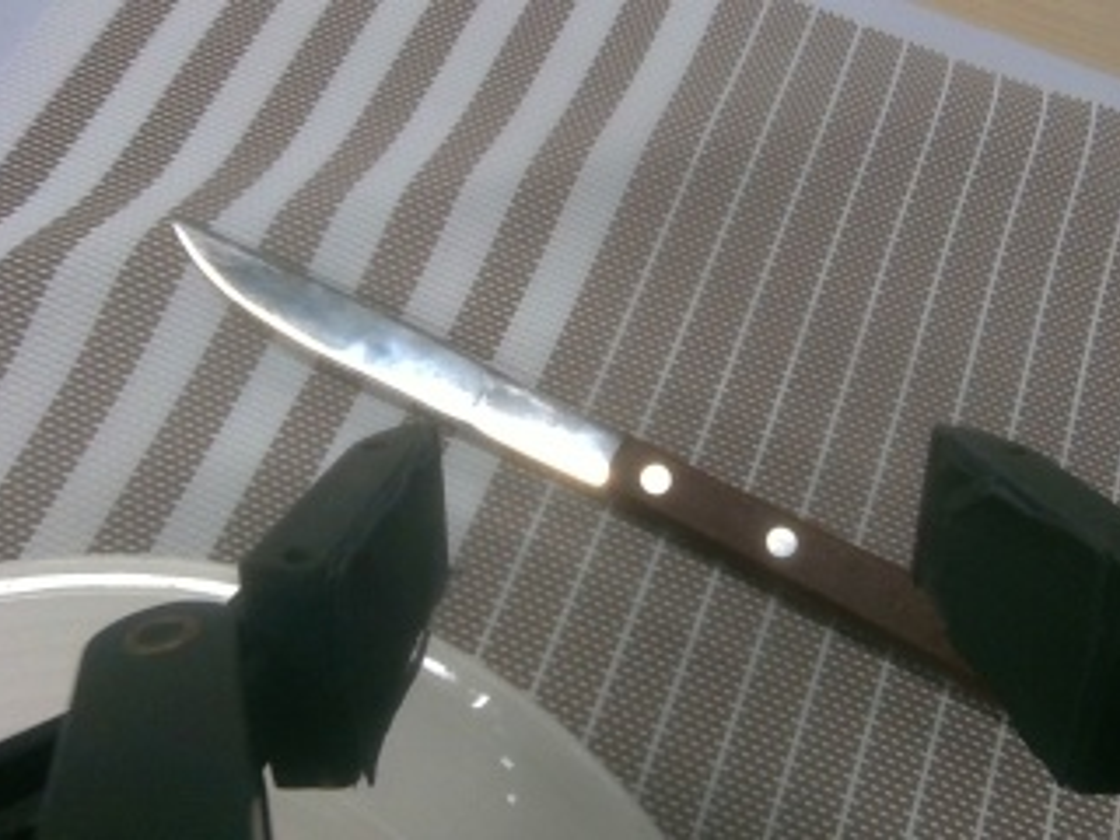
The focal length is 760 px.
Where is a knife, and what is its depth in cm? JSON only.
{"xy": [603, 463], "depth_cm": 16.3}
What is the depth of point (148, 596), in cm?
12.0
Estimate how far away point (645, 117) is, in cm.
19.4
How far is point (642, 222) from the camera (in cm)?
18.5
